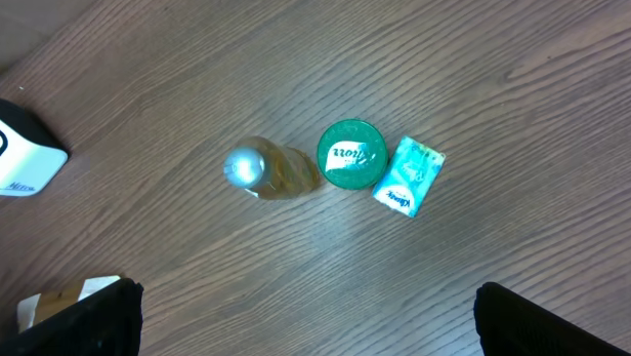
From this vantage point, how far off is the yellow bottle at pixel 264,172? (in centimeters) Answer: about 23.8 cm
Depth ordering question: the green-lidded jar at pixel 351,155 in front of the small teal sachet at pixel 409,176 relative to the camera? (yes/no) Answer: yes
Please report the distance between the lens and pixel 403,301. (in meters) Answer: about 0.374 m
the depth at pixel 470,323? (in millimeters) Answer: about 361 mm
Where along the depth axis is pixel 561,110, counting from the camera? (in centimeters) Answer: about 34.5 cm
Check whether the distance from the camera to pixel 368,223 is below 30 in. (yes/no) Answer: yes
